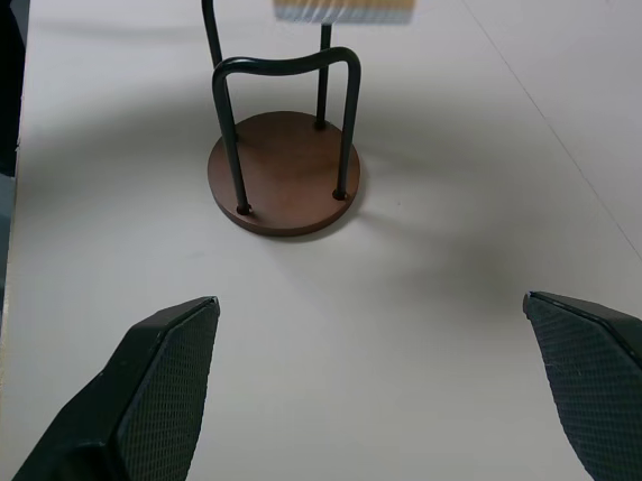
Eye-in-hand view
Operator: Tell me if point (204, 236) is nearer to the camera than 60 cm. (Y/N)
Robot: Y
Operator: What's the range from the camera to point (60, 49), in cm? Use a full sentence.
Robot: Looking through the camera, point (60, 49) is about 36.4 cm away.
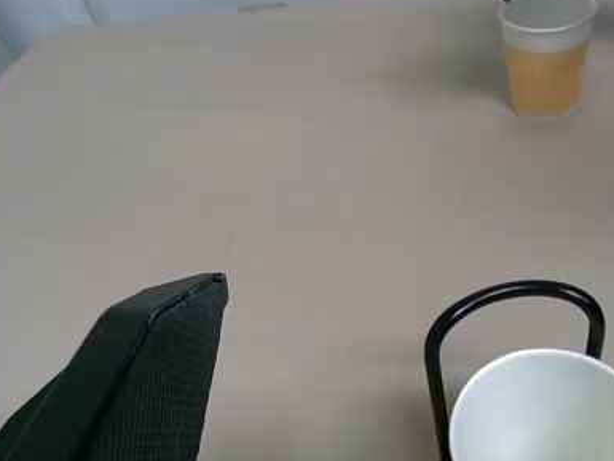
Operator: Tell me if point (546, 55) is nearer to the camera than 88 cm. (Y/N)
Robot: Y
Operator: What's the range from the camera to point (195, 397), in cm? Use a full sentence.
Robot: Looking through the camera, point (195, 397) is about 8.9 cm away.
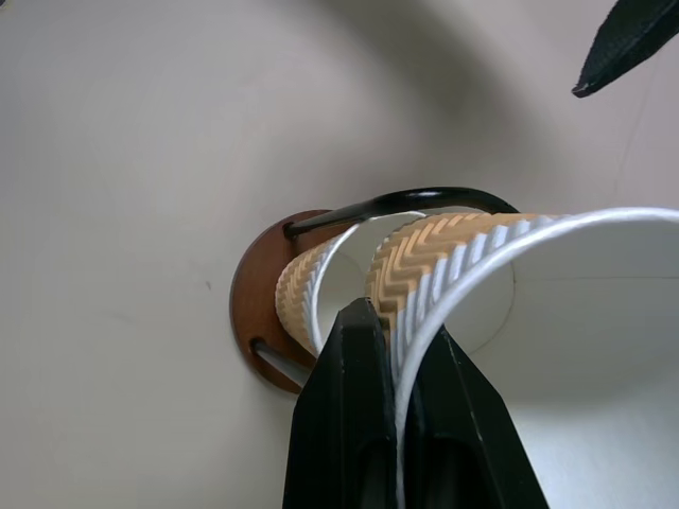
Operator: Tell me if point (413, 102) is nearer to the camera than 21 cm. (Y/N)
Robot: N
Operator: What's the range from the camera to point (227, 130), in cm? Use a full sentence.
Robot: Looking through the camera, point (227, 130) is about 22.7 cm away.
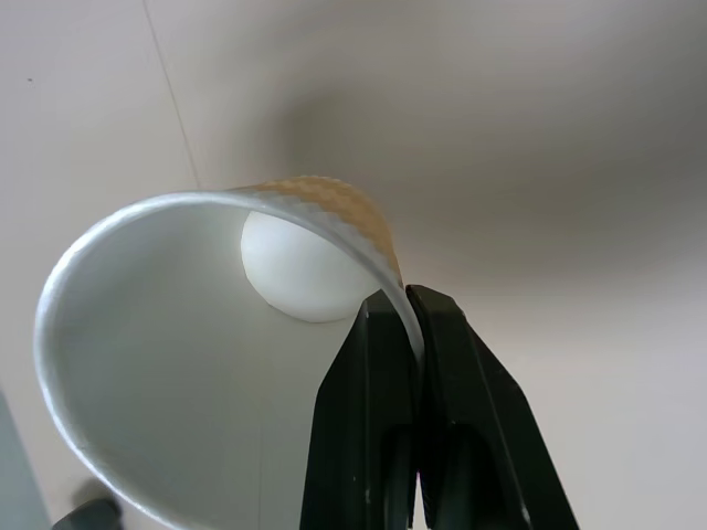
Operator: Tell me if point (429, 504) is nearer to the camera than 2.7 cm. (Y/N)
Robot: N
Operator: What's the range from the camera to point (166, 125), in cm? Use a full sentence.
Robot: Looking through the camera, point (166, 125) is about 27.8 cm away.
